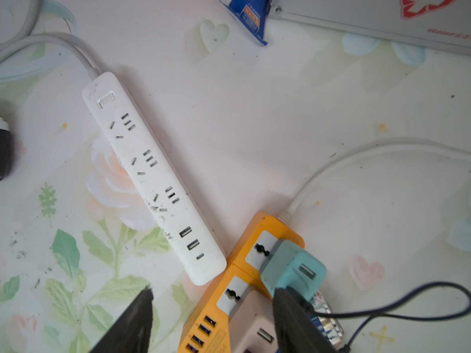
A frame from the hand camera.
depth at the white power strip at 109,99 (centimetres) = 20.4
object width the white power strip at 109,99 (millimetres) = 41
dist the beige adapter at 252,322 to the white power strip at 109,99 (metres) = 0.231
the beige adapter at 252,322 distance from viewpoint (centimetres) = 14.8
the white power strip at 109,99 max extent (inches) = 8.9
